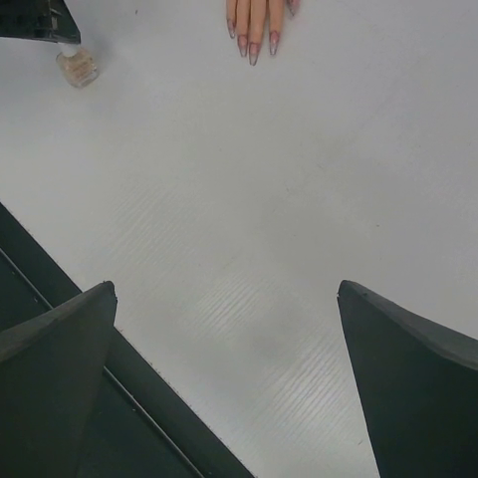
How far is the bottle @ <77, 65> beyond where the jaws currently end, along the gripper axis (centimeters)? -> 34.9 cm
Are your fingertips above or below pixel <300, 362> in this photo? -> above
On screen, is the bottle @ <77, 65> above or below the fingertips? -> above
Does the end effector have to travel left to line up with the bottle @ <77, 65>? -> yes
